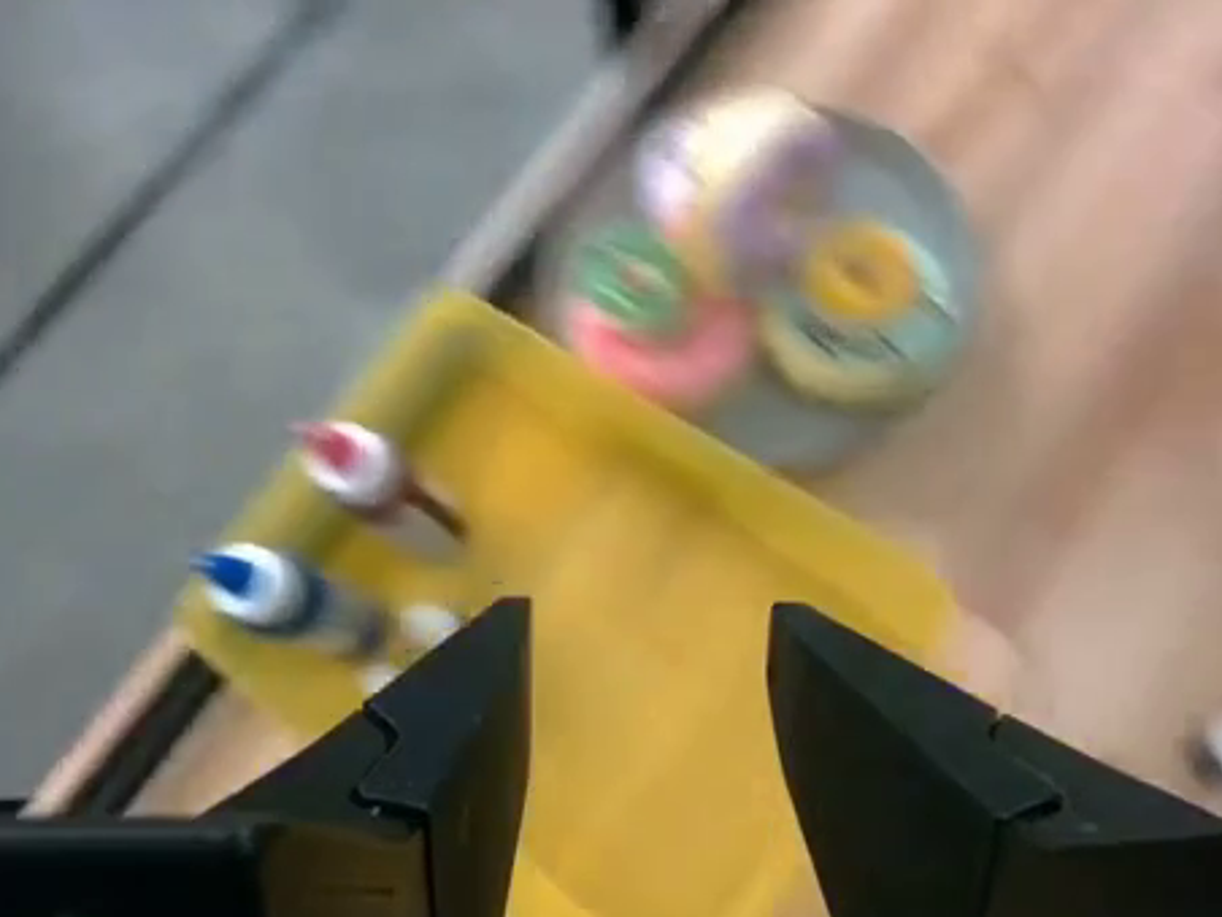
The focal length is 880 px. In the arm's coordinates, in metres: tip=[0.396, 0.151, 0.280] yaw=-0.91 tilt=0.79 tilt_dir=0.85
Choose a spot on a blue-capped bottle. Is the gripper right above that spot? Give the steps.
Blue-capped bottle: pixel (269, 591)
Spot straight below the gripper: (738, 814)
Offset right in the picture ≈ -0.160 m
Offset up in the picture ≈ 0.071 m
Picture right, in the arm's axes = (cos(yaw), sin(yaw)) = (cos(-0.91), sin(-0.91)) = (0.614, -0.790)
Picture up, in the arm's axes = (-sin(yaw), cos(yaw)) = (0.790, 0.614)
Move = offset right · picture right + offset up · picture up = -0.160 · (0.614, -0.790) + 0.071 · (0.790, 0.614) = (-0.042, 0.170) m
Target = tip + move = (0.396, 0.151) + (-0.042, 0.170) = (0.354, 0.321) m
Length of the move = √((-0.042)² + 0.170²) = 0.175 m
Lined up (within 0.02 m)? 0.175 ≥ 0.02, so no
